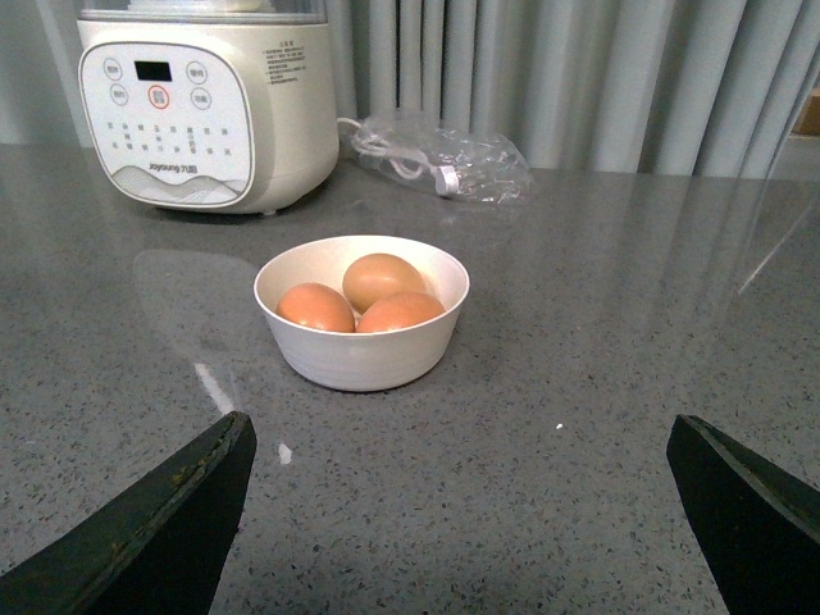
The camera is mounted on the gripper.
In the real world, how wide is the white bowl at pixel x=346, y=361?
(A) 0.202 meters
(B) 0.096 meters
B

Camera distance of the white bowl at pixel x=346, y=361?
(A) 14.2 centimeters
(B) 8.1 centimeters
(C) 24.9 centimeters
C

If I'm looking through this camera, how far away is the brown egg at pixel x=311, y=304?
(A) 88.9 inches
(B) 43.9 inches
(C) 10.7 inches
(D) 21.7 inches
C

